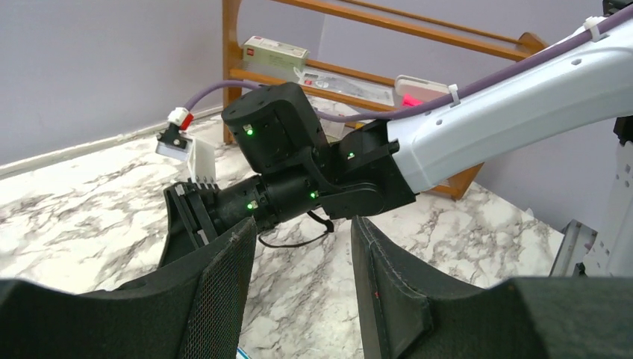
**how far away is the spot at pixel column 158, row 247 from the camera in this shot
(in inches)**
The depth is 17.9 in.

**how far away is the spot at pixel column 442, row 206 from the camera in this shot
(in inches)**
The depth is 25.1 in.

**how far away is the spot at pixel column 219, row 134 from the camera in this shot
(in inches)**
The depth is 26.8 in.

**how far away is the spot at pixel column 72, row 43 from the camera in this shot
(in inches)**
The depth is 19.8 in.

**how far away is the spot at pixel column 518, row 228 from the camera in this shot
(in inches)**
The depth is 24.9 in.

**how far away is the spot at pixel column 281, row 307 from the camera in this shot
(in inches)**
The depth is 16.7 in.

